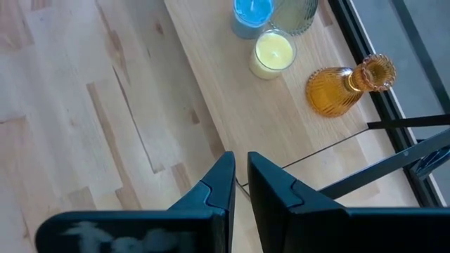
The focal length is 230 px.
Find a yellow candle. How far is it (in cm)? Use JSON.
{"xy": [272, 57], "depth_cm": 27.1}
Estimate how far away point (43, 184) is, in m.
0.306
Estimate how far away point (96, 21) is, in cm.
33.5
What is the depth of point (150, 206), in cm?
31.7
